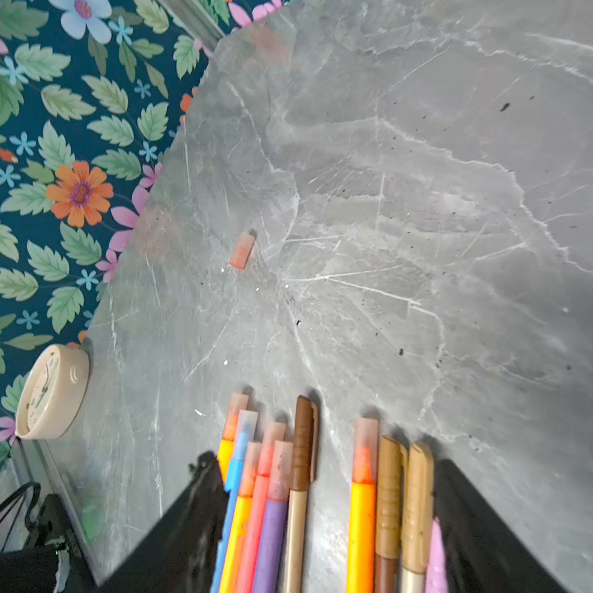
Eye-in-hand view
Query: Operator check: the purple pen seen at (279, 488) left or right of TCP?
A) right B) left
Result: B)
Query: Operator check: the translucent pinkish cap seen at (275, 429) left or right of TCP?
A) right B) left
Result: B)
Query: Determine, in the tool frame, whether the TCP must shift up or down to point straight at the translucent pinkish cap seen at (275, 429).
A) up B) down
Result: B)
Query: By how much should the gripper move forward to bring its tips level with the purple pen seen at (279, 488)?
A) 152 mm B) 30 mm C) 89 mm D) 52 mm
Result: C)
